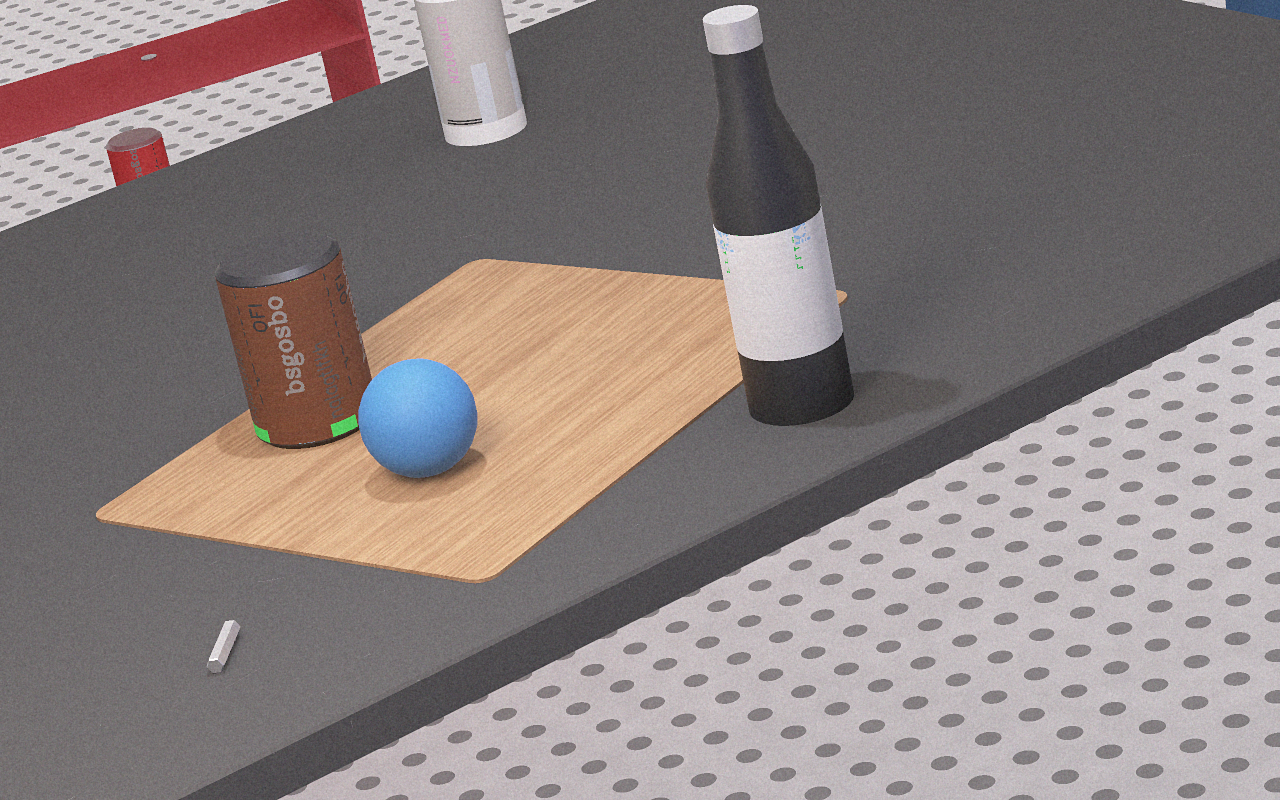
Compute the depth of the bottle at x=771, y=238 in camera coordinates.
1.77 m
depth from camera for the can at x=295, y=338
1.87 m
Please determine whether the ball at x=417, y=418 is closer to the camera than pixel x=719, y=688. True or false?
true
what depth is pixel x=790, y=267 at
1.77 m
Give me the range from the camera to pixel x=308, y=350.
1.88 m
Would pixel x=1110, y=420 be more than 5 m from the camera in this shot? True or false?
false
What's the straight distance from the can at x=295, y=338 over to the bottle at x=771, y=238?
0.29 m
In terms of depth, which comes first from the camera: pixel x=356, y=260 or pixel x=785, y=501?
pixel x=785, y=501
